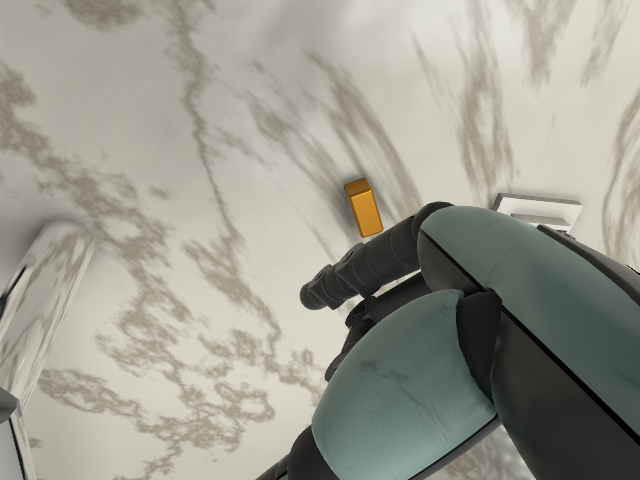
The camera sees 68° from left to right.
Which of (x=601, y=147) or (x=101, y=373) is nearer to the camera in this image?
(x=601, y=147)

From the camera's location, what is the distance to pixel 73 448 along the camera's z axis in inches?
13.98

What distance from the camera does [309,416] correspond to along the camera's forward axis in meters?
0.376

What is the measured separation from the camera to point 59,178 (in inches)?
9.50

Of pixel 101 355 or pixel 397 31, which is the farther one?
pixel 101 355

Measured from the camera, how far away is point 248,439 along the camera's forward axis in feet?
1.248

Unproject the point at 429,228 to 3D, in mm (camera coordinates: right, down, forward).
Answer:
(25, -3, 108)

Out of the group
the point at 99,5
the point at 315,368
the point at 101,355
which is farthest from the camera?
the point at 315,368

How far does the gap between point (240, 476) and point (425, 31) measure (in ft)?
1.214

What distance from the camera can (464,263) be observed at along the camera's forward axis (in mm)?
89

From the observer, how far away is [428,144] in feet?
0.858

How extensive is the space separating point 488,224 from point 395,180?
179 millimetres

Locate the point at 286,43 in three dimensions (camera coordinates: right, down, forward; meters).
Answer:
(-0.016, -0.092, 0.222)

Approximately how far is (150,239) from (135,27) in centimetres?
11.1

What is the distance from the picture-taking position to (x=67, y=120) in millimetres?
226

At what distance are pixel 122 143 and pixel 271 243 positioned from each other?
3.81 inches

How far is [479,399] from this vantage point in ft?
0.239

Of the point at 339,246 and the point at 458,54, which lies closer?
the point at 458,54

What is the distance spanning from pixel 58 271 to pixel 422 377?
201 mm

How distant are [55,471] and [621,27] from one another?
1.556 feet

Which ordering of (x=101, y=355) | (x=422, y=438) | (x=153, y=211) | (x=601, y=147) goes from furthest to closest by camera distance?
(x=101, y=355)
(x=601, y=147)
(x=153, y=211)
(x=422, y=438)

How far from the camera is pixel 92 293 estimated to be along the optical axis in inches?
11.11

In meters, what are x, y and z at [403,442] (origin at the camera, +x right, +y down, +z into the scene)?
(0.013, 0.032, 0.076)
